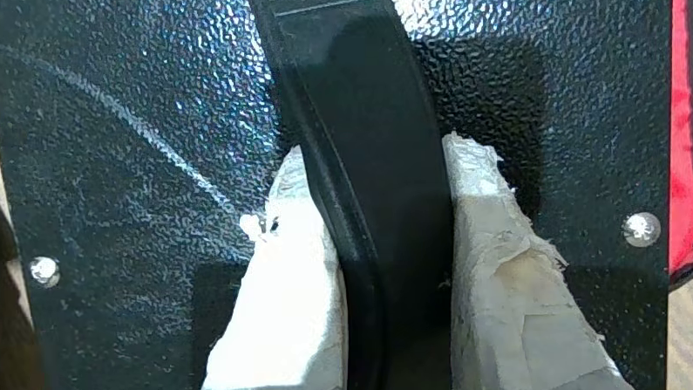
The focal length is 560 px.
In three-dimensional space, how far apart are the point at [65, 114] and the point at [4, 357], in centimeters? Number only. 41.7
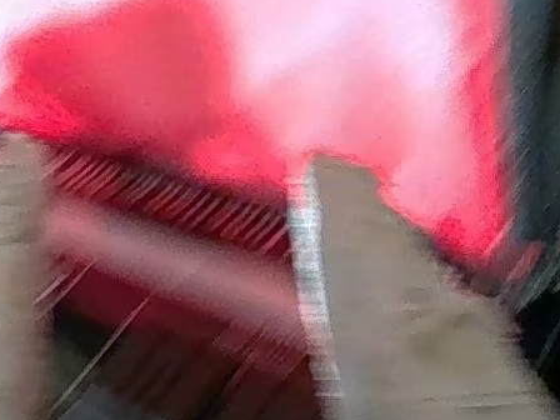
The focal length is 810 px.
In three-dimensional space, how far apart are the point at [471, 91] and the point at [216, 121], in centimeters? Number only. 8.5
